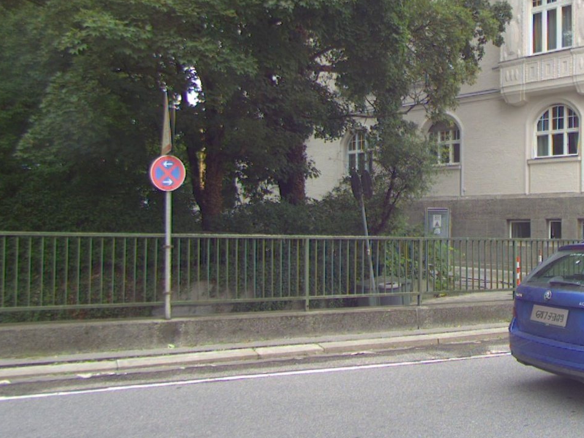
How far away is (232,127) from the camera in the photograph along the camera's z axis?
11.6 meters

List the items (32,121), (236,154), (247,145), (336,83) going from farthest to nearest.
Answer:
(236,154)
(32,121)
(247,145)
(336,83)

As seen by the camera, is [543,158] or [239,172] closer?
[239,172]

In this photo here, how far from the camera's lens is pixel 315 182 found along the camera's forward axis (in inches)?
1167

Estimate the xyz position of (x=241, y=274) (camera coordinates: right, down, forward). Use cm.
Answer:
(-110, 123, 1438)

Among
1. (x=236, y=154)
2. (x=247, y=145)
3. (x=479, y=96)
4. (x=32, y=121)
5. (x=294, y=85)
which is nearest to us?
(x=247, y=145)

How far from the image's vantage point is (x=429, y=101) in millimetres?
13077

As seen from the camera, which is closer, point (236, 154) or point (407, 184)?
point (407, 184)

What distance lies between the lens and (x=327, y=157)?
29.1m

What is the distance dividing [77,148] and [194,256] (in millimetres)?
3296

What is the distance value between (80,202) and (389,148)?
22.3 feet

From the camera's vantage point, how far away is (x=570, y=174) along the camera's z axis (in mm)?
19812

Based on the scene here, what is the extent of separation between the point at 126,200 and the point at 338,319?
7.12 m

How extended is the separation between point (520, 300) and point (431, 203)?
19.5m

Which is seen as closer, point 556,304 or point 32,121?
point 556,304

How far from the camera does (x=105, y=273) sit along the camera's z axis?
13.5m

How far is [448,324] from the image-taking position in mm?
8704

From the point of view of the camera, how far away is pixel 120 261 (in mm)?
13856

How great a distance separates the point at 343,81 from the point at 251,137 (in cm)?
225

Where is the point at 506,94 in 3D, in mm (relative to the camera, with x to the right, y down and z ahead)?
(7916, -4434, 21284)

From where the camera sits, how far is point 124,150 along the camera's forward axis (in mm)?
13034

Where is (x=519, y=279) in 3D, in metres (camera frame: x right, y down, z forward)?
(2.00, 0.51, 5.07)

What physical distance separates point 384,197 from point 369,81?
4968 millimetres
